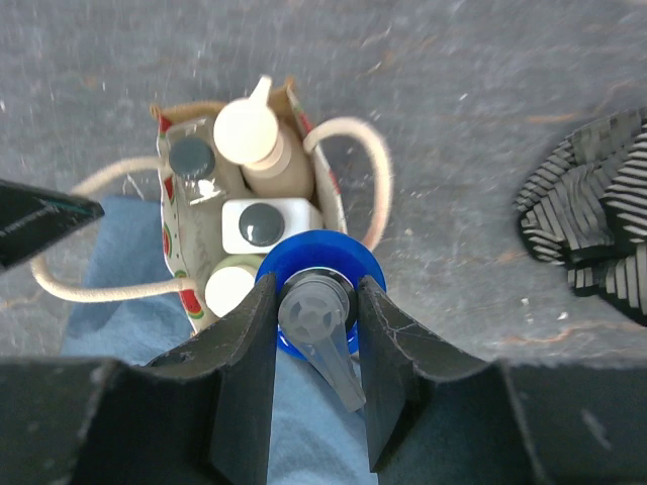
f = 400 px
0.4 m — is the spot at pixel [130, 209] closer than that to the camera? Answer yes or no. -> No
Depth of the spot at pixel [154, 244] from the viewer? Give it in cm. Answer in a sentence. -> The z-distance from the camera to the spot at pixel [154, 244] is 49.3 cm.
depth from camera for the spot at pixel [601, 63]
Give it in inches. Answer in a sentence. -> The estimated depth of the spot at pixel [601, 63] from the camera is 18.2 in.
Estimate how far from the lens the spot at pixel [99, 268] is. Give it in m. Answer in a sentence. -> Seen from the camera, the spot at pixel [99, 268] lies at a depth of 0.503 m.
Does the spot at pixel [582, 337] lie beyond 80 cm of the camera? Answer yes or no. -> No
